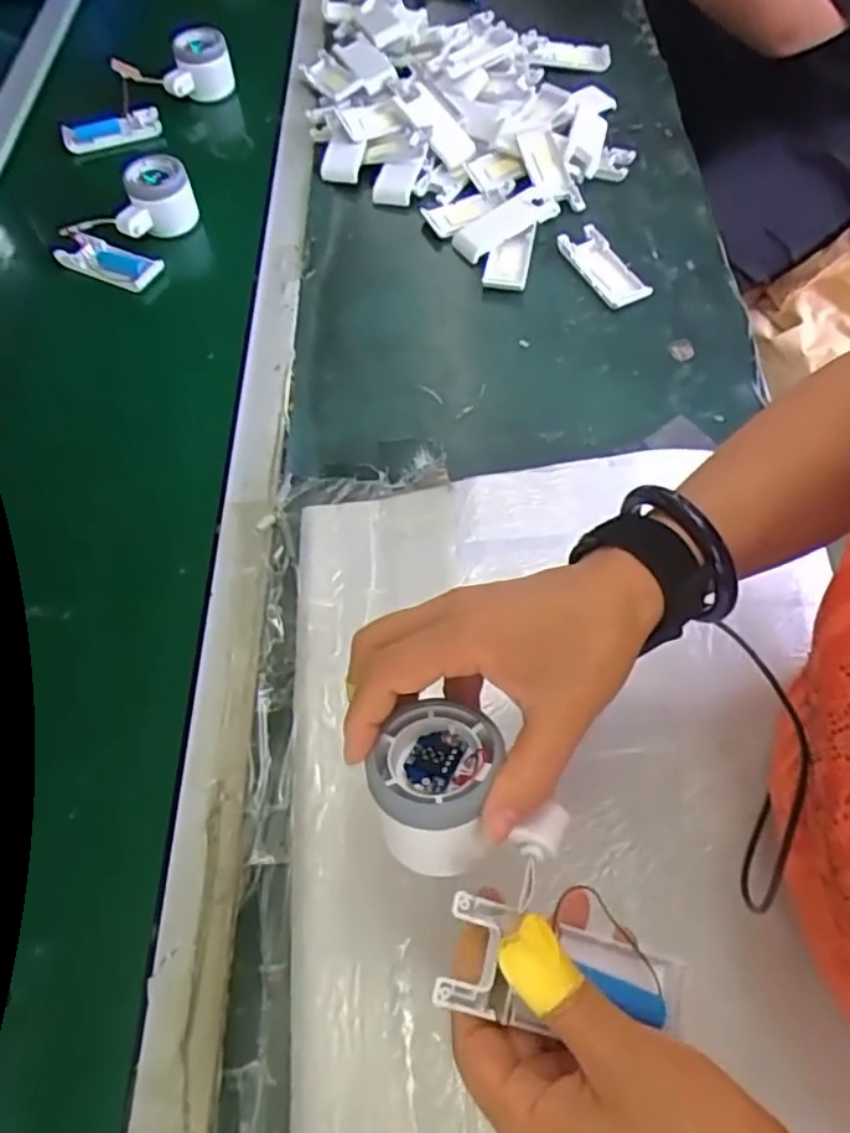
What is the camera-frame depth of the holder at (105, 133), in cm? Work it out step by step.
Edge pixels: (63, 143), (161, 121)
Real size across the line of sight ≈ 11.1 cm
Size in the image = √((161 − 63)² + (143 − 121)²) = 100 px
Focal length ≈ 710 px
Depth = focal length × real size / size in the image = 710 × 11.1 / 100 = 78.8 cm
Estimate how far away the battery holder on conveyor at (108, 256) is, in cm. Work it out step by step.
Edge pixels: (56, 249), (151, 284)
Real size across the line of sight ≈ 9.7 cm
Size in the image = √((151 − 56)² + (284 − 249)²) = 101 px
Depth = focal length × real size / size in the image = 710 × 9.7 / 101 = 68.2 cm
